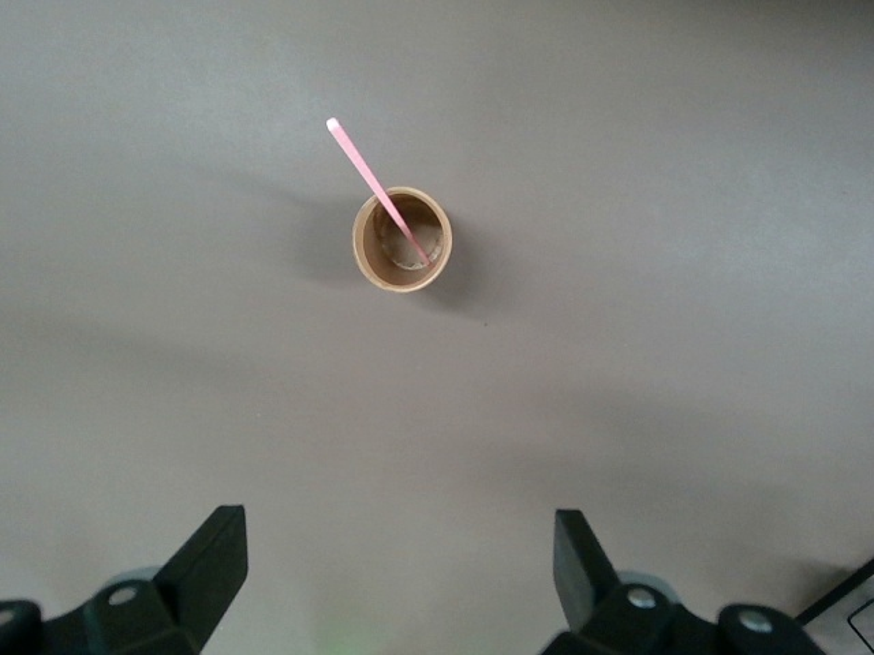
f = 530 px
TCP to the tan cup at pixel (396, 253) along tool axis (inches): 15.2
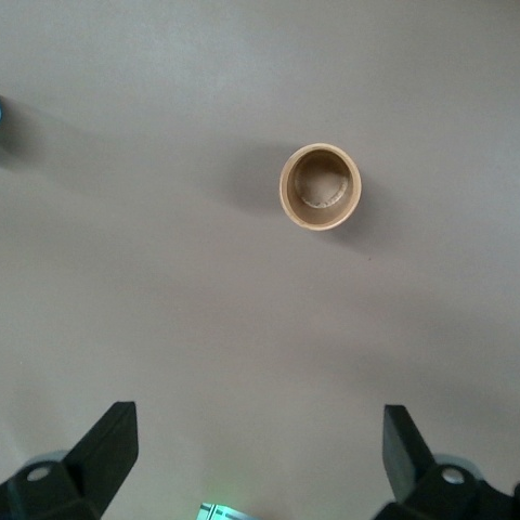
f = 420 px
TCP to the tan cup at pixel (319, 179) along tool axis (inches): 14.6
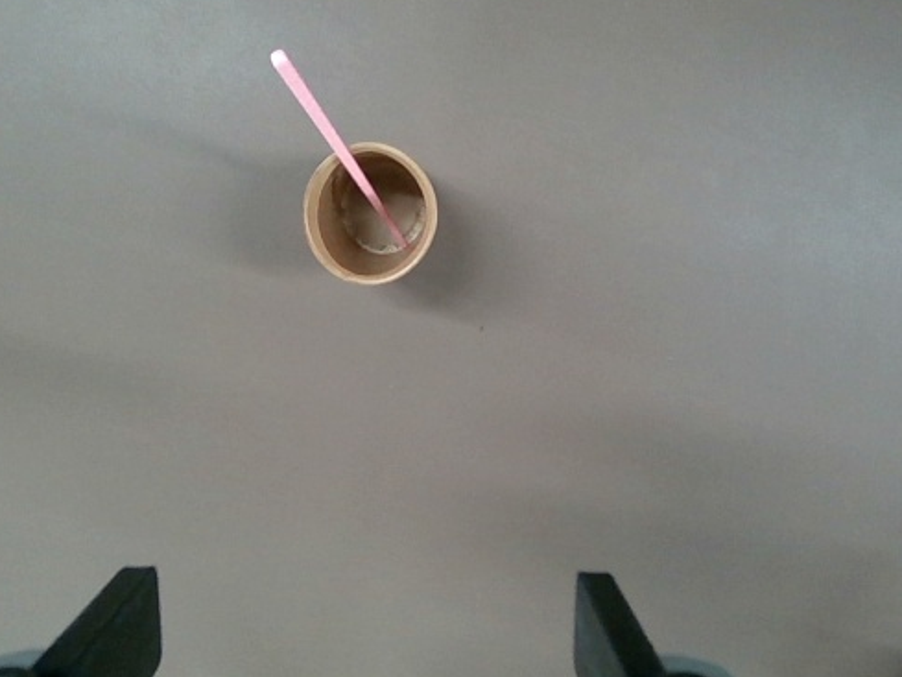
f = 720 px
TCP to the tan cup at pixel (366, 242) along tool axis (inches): 15.3
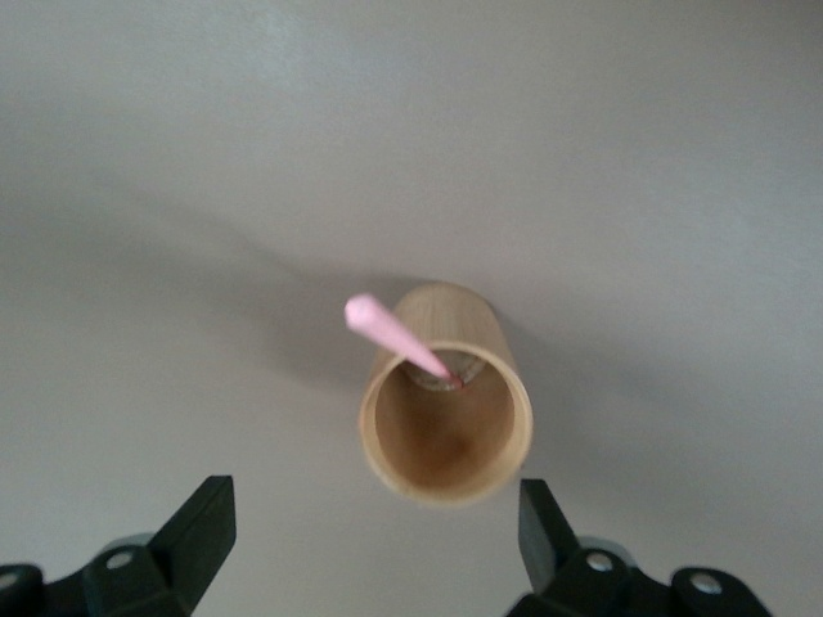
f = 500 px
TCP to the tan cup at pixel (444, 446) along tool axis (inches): 4.4
